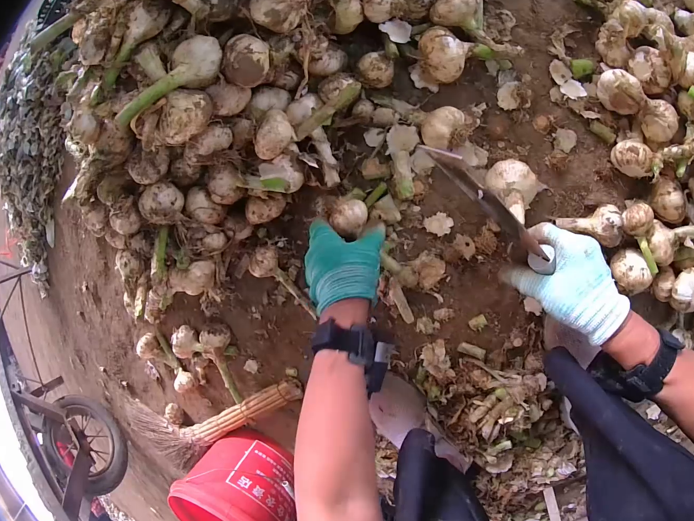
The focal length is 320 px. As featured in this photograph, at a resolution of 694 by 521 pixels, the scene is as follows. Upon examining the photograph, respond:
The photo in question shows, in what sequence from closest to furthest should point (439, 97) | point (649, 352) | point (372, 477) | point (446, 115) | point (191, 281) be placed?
point (649, 352) < point (372, 477) < point (446, 115) < point (439, 97) < point (191, 281)

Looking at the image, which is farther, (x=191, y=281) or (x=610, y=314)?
(x=191, y=281)

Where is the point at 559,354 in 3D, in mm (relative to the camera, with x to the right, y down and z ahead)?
(202, 92, 254)

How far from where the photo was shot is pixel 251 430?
1.969 ft

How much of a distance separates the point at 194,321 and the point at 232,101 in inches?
16.42

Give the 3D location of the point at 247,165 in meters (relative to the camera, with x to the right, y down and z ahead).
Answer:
(-0.123, -0.110, 0.361)

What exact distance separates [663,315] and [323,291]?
0.471m

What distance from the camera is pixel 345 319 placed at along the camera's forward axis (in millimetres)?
296

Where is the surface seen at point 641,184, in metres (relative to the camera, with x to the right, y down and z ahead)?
(0.359, -0.109, 0.273)

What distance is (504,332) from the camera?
1.236 feet

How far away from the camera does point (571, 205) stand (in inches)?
12.53

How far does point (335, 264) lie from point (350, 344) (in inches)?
3.10

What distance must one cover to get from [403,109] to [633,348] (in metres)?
0.332

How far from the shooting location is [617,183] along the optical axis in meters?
0.286

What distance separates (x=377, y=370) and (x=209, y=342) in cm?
32.0

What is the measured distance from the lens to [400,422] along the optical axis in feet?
1.352

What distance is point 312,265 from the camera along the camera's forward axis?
330 millimetres

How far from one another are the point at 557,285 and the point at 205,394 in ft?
2.246

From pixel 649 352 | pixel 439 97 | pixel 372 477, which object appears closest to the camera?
pixel 649 352

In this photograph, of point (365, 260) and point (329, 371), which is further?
point (365, 260)

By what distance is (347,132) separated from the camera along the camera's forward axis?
0.365 m

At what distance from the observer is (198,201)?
0.372m

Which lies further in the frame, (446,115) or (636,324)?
(446,115)
